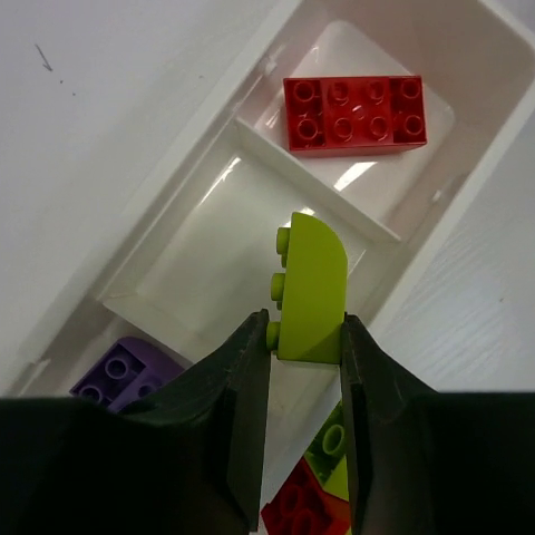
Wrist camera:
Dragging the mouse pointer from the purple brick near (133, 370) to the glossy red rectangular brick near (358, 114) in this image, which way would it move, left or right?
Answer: right
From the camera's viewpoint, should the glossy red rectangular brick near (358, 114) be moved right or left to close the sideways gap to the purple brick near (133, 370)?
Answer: left
